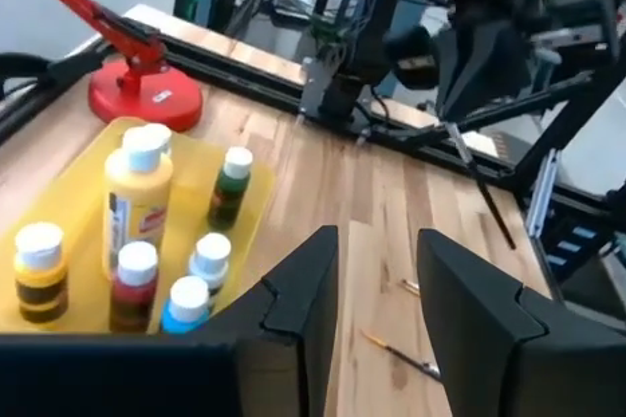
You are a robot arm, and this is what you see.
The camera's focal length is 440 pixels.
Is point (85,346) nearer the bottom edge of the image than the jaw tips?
Yes.
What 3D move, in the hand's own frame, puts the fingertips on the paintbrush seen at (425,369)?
Right 8.0 centimeters, then down 29.3 centimeters, then forward 26.9 centimeters.
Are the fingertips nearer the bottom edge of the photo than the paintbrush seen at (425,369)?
No.
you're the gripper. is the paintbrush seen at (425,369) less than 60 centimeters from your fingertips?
Yes.
